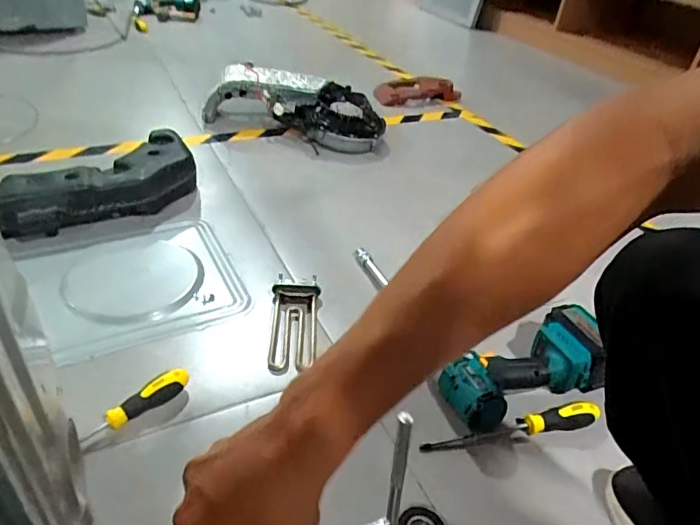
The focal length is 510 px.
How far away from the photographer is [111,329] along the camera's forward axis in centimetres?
72.4

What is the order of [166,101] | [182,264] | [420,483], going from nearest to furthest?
[420,483] < [182,264] < [166,101]

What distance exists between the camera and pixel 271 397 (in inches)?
26.26

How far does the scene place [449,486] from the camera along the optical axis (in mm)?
587

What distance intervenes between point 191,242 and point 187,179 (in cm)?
18.0

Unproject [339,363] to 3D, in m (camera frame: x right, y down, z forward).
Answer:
(-0.005, 0.048, 0.240)

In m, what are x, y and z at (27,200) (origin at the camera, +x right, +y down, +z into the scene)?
(-0.530, -0.102, 0.838)

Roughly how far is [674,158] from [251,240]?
0.770 metres

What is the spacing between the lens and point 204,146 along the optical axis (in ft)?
3.941

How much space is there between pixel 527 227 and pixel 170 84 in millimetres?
1415

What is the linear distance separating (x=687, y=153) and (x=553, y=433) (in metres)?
0.528

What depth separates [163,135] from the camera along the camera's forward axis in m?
1.061

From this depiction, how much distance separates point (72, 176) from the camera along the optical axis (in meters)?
0.879

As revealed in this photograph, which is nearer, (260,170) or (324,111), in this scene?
(260,170)

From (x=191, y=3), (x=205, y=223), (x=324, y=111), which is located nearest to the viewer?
(x=205, y=223)

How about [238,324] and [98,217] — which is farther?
[98,217]

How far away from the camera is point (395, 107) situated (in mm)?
1479

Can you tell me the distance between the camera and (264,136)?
1.283 meters

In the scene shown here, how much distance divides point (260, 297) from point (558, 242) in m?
0.631

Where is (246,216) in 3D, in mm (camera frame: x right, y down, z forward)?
(-200, -89, 986)

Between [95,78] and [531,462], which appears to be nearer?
[531,462]

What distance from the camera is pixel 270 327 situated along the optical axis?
2.470ft

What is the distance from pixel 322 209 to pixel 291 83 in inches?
16.36
